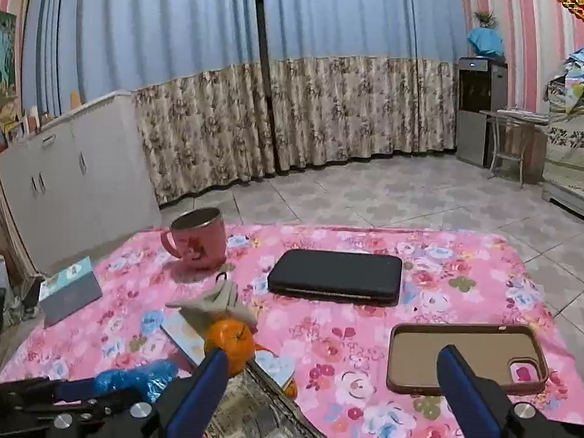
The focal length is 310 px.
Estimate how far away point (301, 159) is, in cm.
238.8
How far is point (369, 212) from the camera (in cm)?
166.7
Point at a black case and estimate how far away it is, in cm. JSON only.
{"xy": [331, 275], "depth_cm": 35.1}
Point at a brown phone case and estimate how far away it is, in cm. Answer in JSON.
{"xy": [490, 349], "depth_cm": 25.0}
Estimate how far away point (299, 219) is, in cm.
165.8
